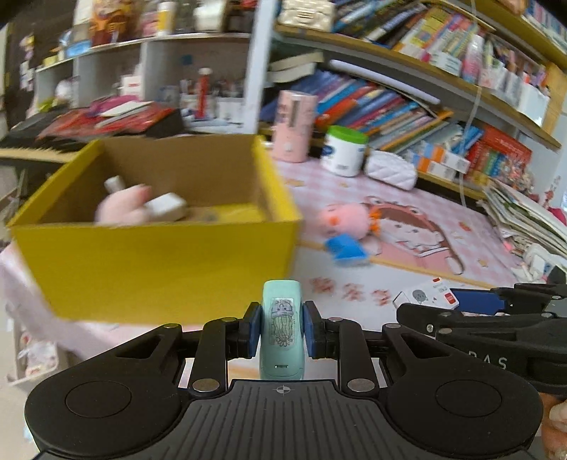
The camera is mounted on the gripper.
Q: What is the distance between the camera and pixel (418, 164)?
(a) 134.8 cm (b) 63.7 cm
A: (b)
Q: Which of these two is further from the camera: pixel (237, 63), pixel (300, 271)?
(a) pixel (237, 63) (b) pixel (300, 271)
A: (a)
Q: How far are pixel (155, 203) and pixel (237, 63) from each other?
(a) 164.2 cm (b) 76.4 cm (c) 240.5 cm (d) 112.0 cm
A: (b)
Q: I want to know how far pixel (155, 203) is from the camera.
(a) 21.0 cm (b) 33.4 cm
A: (b)
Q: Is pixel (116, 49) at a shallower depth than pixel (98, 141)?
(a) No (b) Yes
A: (a)
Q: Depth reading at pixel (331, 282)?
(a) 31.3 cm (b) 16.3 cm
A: (a)
